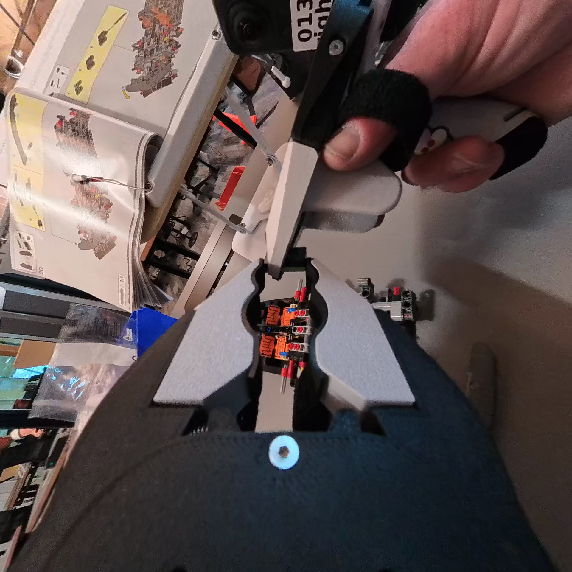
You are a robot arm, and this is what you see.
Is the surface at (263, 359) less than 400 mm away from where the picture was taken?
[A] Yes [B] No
A
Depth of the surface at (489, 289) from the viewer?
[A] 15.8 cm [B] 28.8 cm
A
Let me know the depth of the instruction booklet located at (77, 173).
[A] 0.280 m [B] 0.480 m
A
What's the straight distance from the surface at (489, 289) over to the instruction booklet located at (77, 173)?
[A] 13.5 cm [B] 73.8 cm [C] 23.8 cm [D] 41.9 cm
D
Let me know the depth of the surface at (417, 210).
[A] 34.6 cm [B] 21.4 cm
B
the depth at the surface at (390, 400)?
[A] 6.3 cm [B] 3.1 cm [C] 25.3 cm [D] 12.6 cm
A
